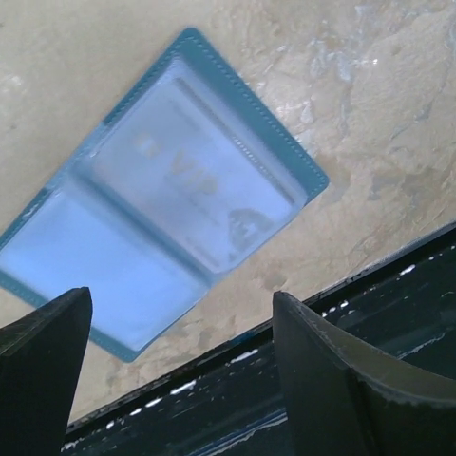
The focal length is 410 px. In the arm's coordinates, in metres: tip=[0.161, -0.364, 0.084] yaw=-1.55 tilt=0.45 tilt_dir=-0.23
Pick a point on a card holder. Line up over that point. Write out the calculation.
Card holder: at (188, 178)
Going straight down, the gripper lands at: (169, 226)
Offset right in the picture ≈ 0.010 m
Offset up in the picture ≈ 0.025 m
Picture right, in the arm's axes = (cos(yaw), sin(yaw)) = (cos(-1.55), sin(-1.55)) = (0.021, -1.000)
Picture up, in the arm's axes = (-sin(yaw), cos(yaw)) = (1.000, 0.021)
Move = offset right × picture right + offset up × picture up = 0.010 × (0.021, -1.000) + 0.025 × (1.000, 0.021) = (0.025, -0.009) m
Target = tip + move = (0.161, -0.364) + (0.025, -0.009) = (0.186, -0.373) m
Length of the move = √(0.025² + (-0.009)²) = 0.027 m
Lined up to begin with (within 0.02 m)? 0.027 ≥ 0.02, so no
